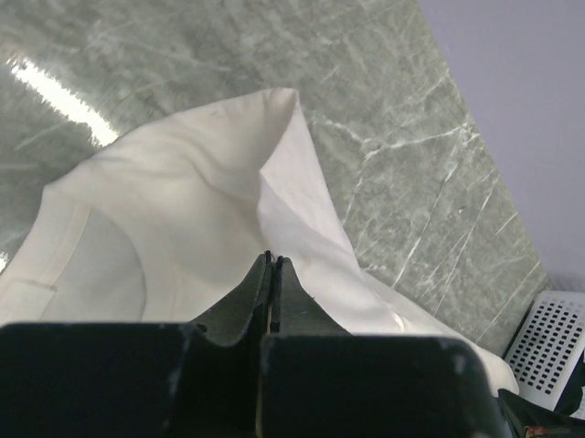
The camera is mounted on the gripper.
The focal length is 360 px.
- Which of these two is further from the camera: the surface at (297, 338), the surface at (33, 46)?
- the surface at (33, 46)
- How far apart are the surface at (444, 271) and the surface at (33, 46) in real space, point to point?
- around 49.8 cm
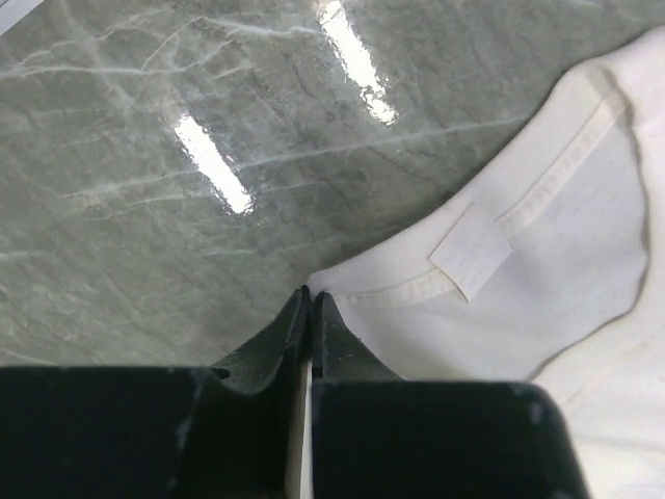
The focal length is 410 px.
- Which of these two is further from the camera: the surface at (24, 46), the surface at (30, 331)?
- the surface at (30, 331)
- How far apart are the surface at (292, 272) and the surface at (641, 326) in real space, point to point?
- around 15.9 cm
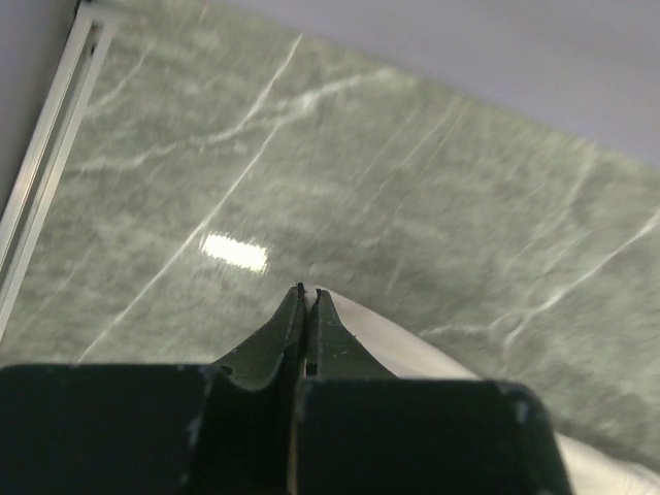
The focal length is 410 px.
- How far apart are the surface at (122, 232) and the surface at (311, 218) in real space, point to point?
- around 12.3 cm
